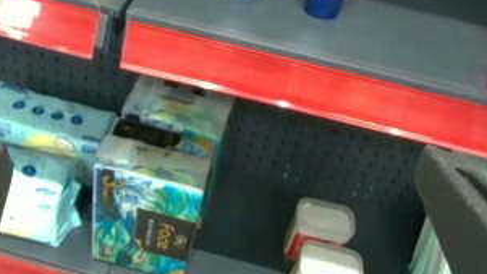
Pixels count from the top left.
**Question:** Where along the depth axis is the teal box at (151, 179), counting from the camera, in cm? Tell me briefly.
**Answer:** The teal box at (151, 179) sits 60.6 cm from the camera.

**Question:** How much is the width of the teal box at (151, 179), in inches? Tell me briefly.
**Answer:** The estimated width of the teal box at (151, 179) is 5.1 in.

